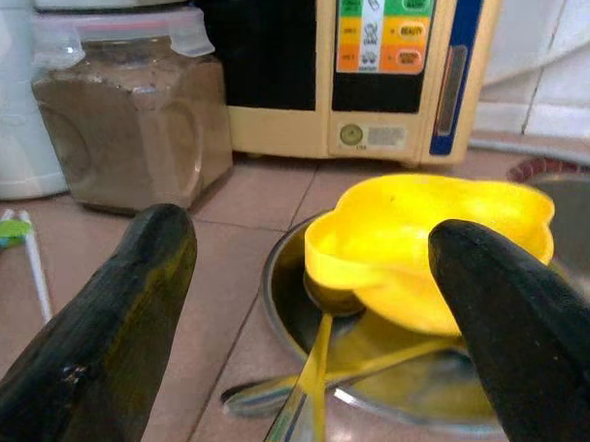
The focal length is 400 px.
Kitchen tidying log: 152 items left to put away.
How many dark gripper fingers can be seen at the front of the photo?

There are two dark gripper fingers.

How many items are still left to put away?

152 items

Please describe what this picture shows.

A yellow bowl with a wavy rim sits on a shiny round dish on a tiled surface, with a jar of brown contents and a cream-coloured appliance behind it and dark gripper fingers in front.

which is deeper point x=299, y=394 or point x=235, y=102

Point x=235, y=102.

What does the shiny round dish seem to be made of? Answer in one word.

Metal

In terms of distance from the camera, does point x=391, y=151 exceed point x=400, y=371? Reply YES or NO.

YES.

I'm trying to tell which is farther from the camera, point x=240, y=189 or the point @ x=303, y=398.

Point x=240, y=189.

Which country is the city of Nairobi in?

Kenya

